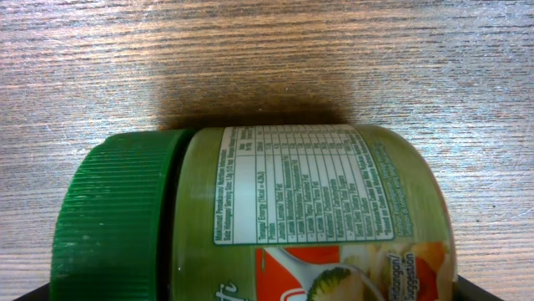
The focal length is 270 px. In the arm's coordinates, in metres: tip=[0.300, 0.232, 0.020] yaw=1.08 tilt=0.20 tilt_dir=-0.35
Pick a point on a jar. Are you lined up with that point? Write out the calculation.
Jar: at (291, 208)
Spot straight below the gripper: (262, 185)
Error right in the image ~ 0.006 m
Error up in the image ~ 0.035 m, after correcting for the viewing angle (in raw pixels, the point is below the landing spot)
Image right, in the arm's axes = (cos(yaw), sin(yaw)) = (cos(1.08), sin(1.08)) = (0.471, 0.882)
Image up, in the arm's axes = (-sin(yaw), cos(yaw)) = (-0.882, 0.471)
Move = error right * image right + error up * image up = 0.006 * (0.471, 0.882) + 0.035 * (-0.882, 0.471) = (-0.028, 0.022) m
New position = tip + move = (0.300, 0.232) + (-0.028, 0.022) = (0.272, 0.254) m
Length of the move = sqrt((-0.028)**2 + 0.022**2) = 0.036 m
Lined up (within 0.02 m)? 0.036 >= 0.02, so no
